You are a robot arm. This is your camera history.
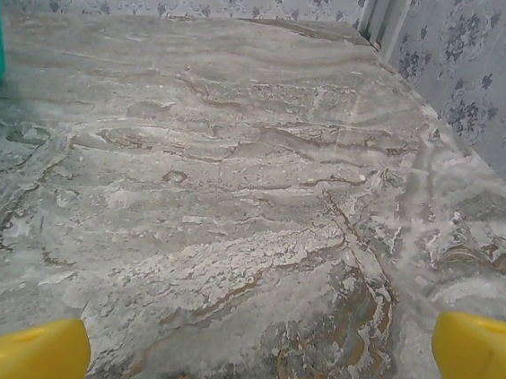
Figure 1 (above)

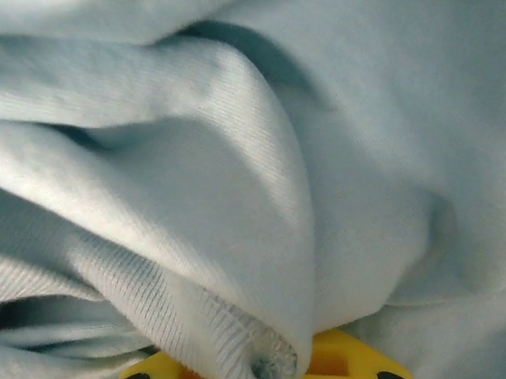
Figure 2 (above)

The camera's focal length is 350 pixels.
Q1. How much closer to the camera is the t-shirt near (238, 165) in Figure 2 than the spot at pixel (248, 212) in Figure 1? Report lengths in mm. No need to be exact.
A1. 137

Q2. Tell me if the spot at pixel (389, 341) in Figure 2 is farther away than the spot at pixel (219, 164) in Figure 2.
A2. yes

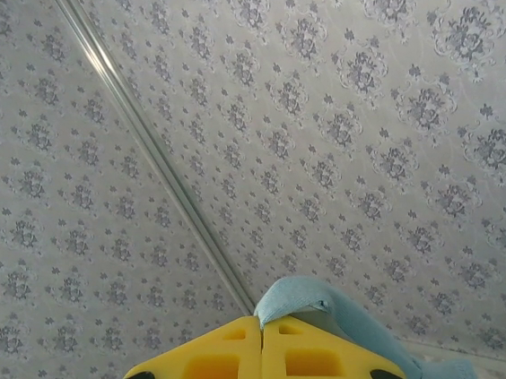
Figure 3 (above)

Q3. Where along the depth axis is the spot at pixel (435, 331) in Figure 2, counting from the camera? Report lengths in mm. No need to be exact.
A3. 92

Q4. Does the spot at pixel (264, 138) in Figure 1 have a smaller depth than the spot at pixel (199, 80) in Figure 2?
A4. no

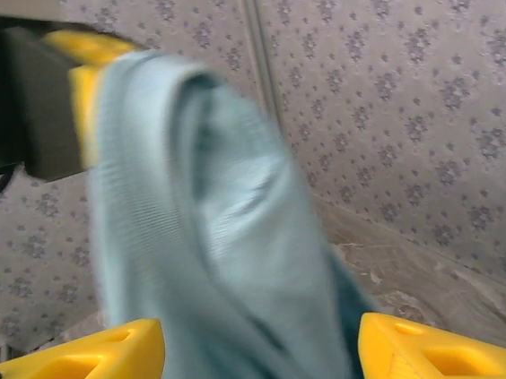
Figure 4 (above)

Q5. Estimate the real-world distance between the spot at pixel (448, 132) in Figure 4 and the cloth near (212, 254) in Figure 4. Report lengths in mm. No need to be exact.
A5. 519

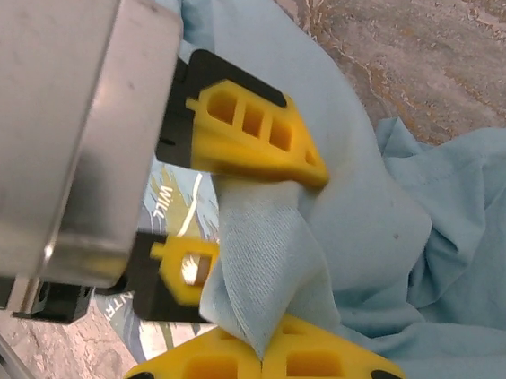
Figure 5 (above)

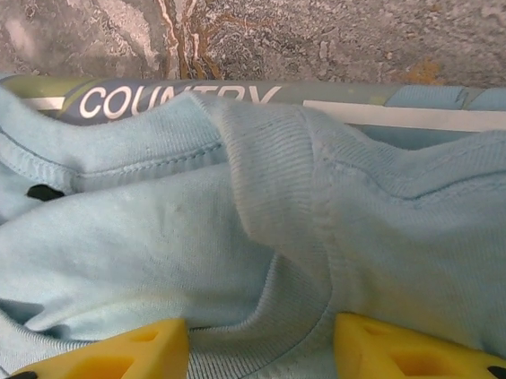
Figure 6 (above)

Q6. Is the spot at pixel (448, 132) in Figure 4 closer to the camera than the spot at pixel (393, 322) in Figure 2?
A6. no

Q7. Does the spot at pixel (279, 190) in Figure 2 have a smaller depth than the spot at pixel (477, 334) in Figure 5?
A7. yes

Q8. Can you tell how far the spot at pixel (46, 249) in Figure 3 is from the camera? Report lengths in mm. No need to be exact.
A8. 616

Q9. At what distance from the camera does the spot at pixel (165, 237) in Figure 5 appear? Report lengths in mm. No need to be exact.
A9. 105

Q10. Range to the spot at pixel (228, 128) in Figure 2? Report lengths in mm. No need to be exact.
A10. 67

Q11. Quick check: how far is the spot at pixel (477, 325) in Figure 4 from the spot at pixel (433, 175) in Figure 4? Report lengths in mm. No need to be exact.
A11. 240

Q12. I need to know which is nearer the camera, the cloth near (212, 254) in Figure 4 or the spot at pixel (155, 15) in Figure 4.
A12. cloth near (212, 254) in Figure 4

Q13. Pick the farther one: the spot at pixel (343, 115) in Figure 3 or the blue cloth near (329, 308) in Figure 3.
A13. spot at pixel (343, 115) in Figure 3

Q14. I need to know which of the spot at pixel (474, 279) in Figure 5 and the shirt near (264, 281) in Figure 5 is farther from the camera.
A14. spot at pixel (474, 279) in Figure 5

